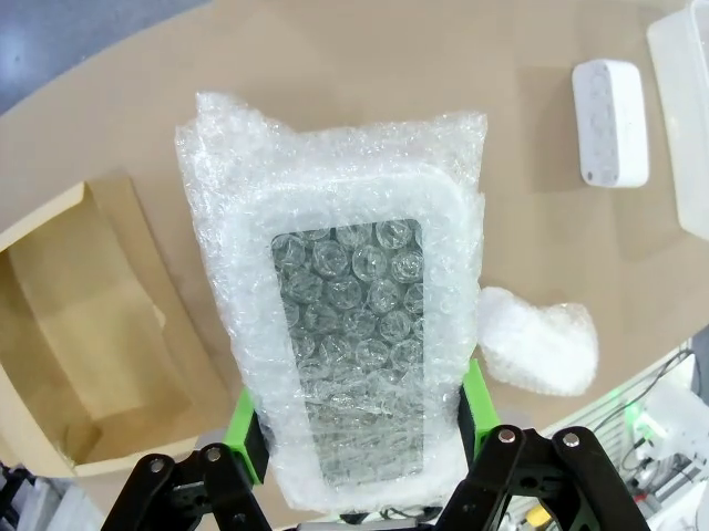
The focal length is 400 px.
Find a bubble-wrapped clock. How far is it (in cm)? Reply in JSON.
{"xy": [340, 235], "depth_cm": 10.1}
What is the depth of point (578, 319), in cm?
37.4
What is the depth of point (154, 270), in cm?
32.4
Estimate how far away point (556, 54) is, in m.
0.360
